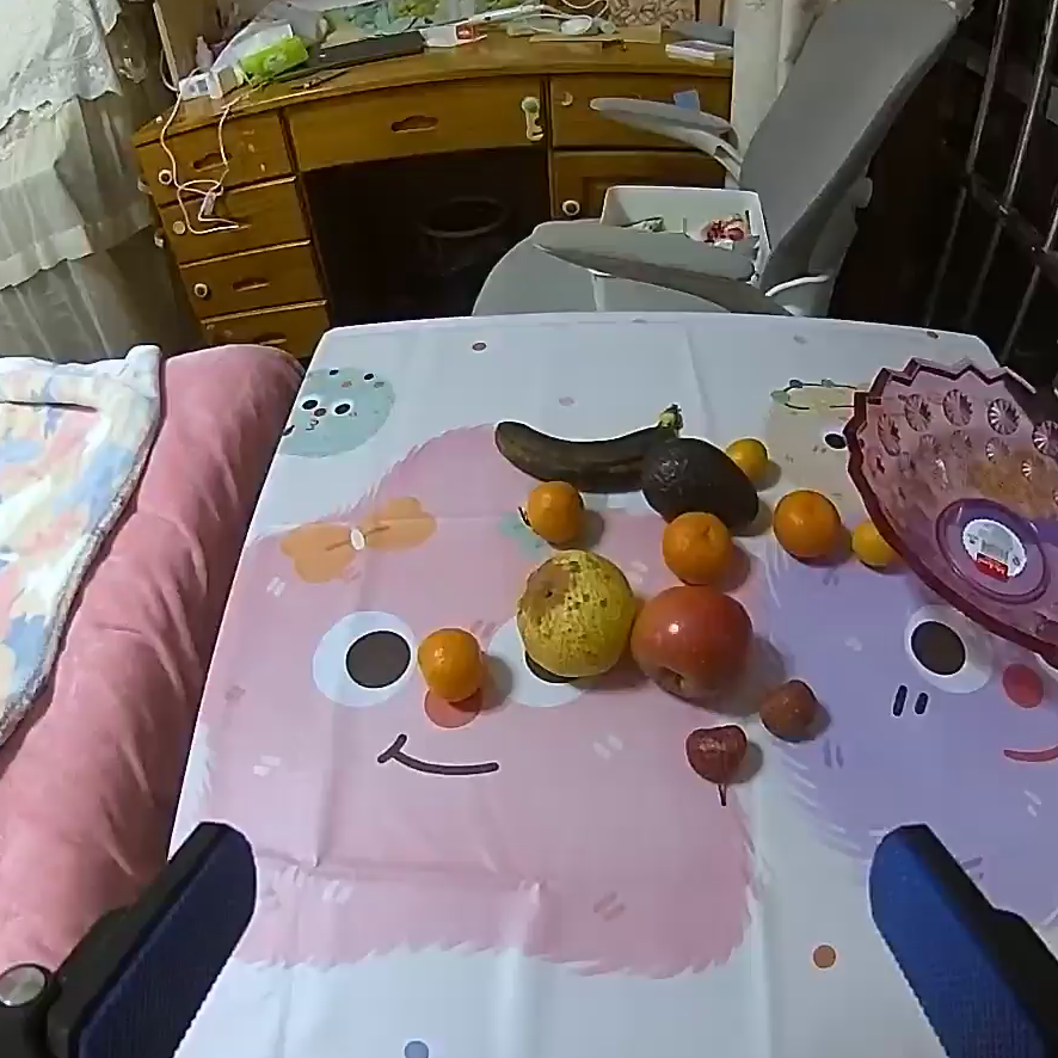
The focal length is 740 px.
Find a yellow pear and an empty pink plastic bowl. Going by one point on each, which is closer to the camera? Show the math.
Yellow pear: pixel (574, 611), depth ≈ 39.8 cm
Empty pink plastic bowl: pixel (1013, 521), depth ≈ 49.0 cm
Compare the depths: 39.8 < 49.0
Closer to the camera: yellow pear
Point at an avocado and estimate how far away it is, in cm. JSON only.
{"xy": [694, 483], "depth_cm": 46.4}
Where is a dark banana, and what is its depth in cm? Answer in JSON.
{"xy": [574, 449], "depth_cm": 50.7}
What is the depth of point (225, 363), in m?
0.844
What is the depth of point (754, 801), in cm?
39.0
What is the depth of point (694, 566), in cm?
45.0
